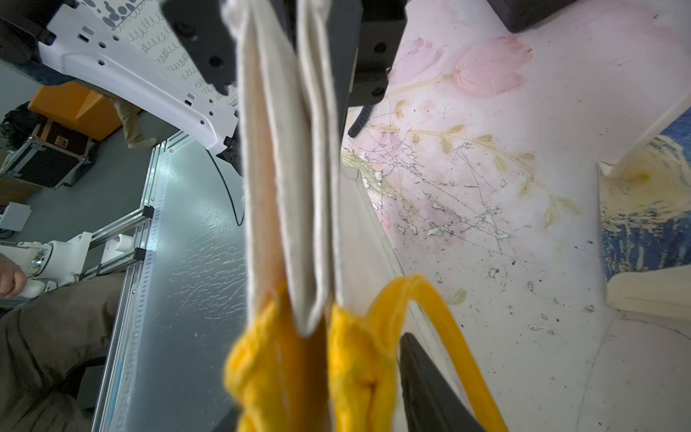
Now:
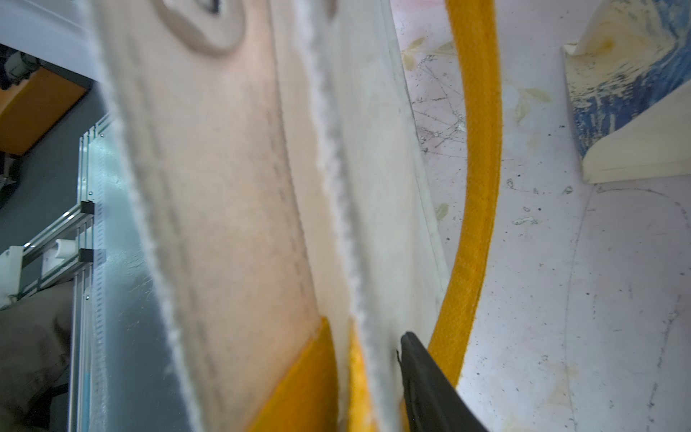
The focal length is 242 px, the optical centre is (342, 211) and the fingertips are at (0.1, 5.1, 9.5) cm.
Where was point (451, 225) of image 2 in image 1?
[467, 313]
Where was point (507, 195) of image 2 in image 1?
[526, 297]
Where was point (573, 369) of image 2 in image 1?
out of view
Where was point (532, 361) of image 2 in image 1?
out of view
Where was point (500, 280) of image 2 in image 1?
[508, 382]
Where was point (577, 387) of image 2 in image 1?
out of view
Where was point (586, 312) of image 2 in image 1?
out of view
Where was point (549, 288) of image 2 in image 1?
[558, 405]
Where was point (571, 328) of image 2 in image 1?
out of view
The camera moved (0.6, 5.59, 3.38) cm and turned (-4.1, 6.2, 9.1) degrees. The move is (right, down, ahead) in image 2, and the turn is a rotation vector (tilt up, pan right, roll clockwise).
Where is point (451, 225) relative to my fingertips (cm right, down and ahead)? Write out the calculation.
Match in image 1: (467, 313)
Lens distortion: small, but non-square pixels can throw off triangulation
Estimated depth ≈ 28.4 cm
Right of the camera = (x - centre x) × depth / focal length = (451 - 342) × 28.4 / 242 = 12.8 cm
Down from the camera = (y - centre y) × depth / focal length = (225 - 211) × 28.4 / 242 = 1.6 cm
From the fingertips = (right, down, depth) - fingertips = (12.8, 1.6, 28.4) - (0.1, 5.1, 9.5) = (12.7, -3.5, 18.9) cm
Between the fingers? no
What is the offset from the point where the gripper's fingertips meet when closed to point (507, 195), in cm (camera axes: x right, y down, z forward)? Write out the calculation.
Match in image 1: (526, 297)
Lens distortion: small, but non-square pixels can throw off triangulation
Estimated depth ≈ 26.8 cm
Right of the camera ≈ 18.4 cm
Down from the camera ≈ -1.6 cm
From the fingertips = (right, down, depth) - fingertips = (18.4, -1.6, 26.8) - (0.1, 5.1, 9.5) = (18.3, -6.7, 17.3) cm
Between the fingers? no
